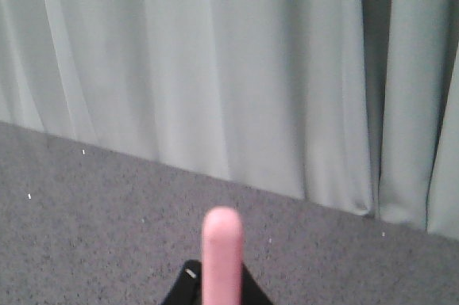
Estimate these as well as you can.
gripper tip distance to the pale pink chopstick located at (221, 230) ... 1.9in.
